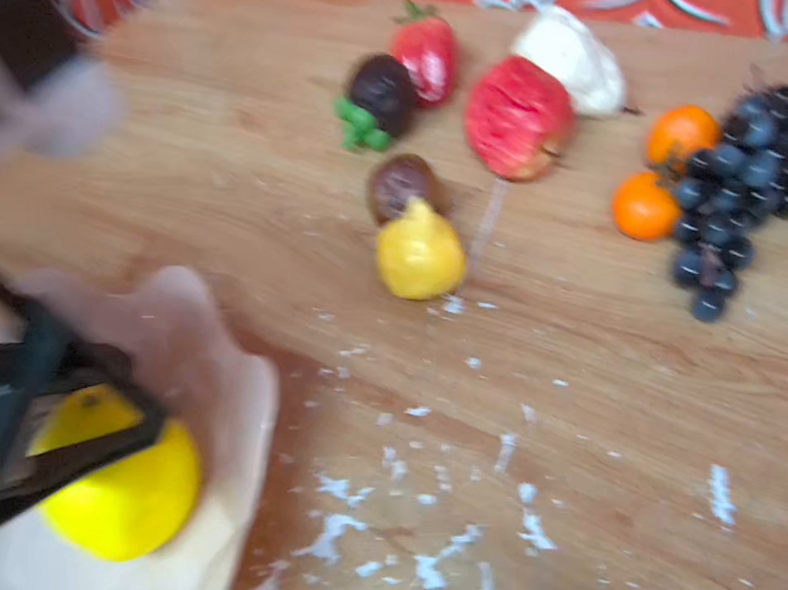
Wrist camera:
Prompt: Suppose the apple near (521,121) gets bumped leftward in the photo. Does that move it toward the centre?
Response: yes

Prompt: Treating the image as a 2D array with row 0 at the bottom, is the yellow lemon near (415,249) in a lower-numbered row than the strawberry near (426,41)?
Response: yes

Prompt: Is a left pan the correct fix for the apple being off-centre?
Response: no

